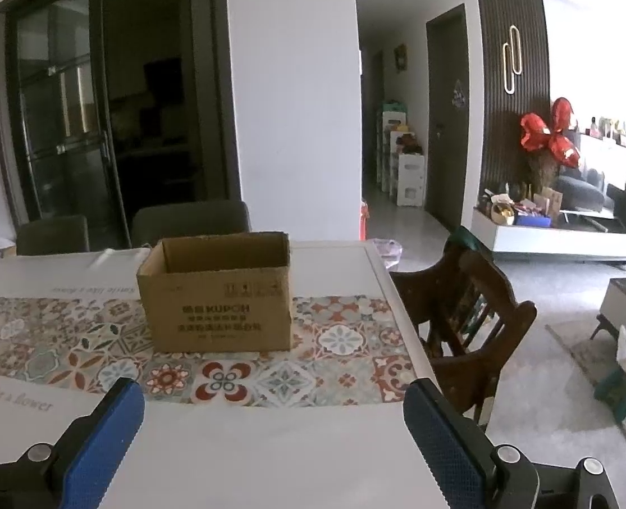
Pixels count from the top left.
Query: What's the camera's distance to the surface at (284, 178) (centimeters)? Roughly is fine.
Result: It's roughly 164 centimeters from the lens.
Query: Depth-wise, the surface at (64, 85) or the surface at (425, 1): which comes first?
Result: The surface at (64, 85) is nearer the lens.
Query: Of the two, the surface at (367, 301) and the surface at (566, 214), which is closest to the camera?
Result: Closer: the surface at (367, 301)
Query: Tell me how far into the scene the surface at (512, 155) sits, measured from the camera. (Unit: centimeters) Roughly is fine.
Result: 233 centimeters or so.
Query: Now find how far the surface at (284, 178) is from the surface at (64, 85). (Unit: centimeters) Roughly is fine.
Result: Around 142 centimeters, point to point.
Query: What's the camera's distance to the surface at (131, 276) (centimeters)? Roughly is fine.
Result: Around 79 centimeters.
